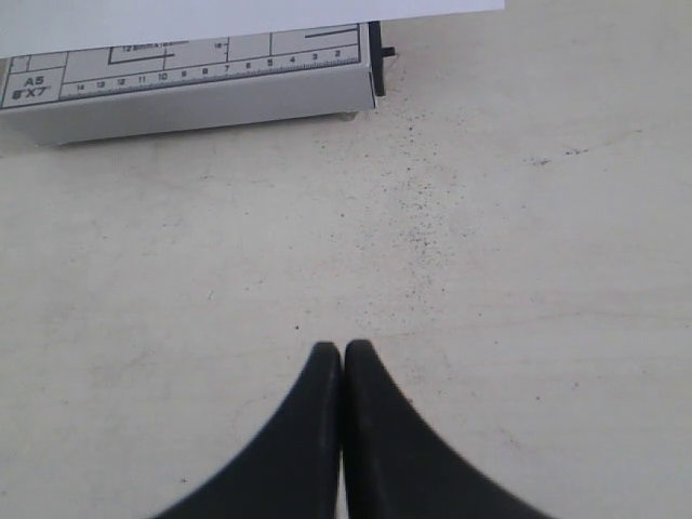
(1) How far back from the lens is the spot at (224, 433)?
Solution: 21.1 centimetres
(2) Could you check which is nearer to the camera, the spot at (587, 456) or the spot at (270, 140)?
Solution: The spot at (587, 456)
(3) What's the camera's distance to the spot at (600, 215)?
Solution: 21.8 centimetres
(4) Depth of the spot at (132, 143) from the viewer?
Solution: 26.7 centimetres
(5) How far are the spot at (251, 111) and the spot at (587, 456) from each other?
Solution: 19.4 centimetres
